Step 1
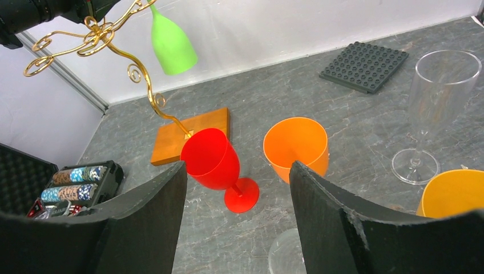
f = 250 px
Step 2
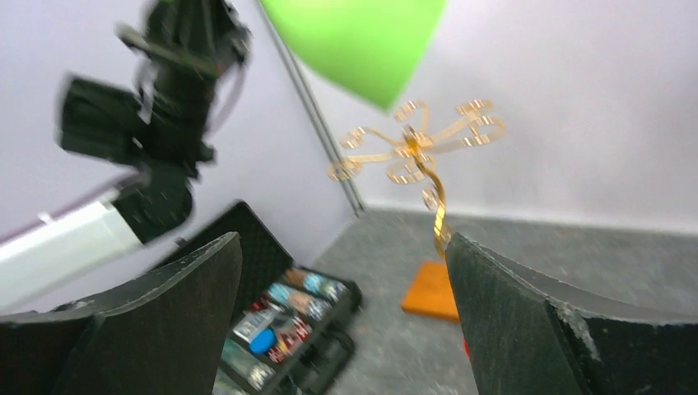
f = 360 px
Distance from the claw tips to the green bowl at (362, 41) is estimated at 11 cm.
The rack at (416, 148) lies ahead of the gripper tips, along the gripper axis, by 28 cm.
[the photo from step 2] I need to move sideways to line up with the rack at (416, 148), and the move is 10 cm right.
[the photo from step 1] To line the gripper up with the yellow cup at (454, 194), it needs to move 22 cm right.
